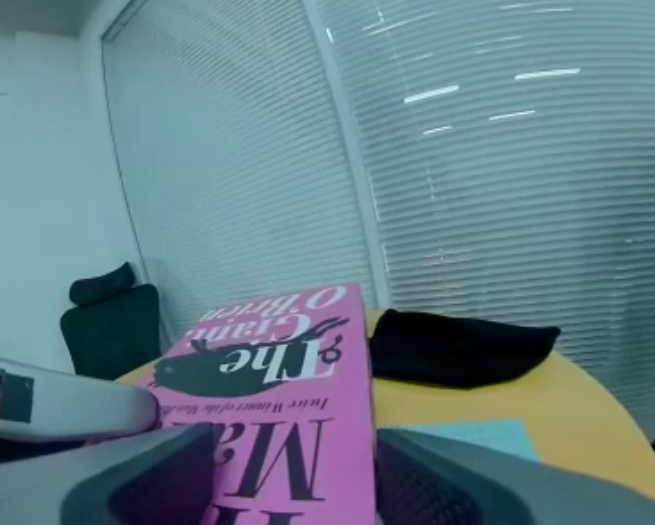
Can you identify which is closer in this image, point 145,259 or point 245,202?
point 245,202

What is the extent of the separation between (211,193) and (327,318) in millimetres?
880

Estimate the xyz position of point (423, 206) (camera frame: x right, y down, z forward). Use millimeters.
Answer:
(240, -141, 661)

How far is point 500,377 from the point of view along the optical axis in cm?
31.4

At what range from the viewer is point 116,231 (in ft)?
3.553

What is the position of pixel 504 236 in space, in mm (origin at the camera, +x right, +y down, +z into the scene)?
(426, -69, 603)

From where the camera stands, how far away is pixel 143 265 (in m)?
1.100

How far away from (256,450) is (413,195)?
671mm

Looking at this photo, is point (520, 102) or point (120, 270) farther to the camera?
point (120, 270)

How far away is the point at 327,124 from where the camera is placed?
69.8 centimetres

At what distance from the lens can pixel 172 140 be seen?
893 millimetres

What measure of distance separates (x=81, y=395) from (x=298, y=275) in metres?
0.747

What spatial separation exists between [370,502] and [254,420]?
0.183 feet

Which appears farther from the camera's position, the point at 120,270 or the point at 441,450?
the point at 120,270

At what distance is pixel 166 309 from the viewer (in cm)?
111.0

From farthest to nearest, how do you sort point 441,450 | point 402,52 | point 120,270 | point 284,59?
1. point 120,270
2. point 284,59
3. point 402,52
4. point 441,450

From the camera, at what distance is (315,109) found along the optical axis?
2.299ft

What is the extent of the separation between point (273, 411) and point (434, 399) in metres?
0.296

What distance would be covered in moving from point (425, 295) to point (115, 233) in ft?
4.478

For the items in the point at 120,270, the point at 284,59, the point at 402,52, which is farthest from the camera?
the point at 120,270

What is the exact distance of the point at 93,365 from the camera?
2.843ft

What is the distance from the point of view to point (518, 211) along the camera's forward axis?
580 millimetres

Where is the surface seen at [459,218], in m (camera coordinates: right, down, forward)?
(0.322, -0.110, 0.636)
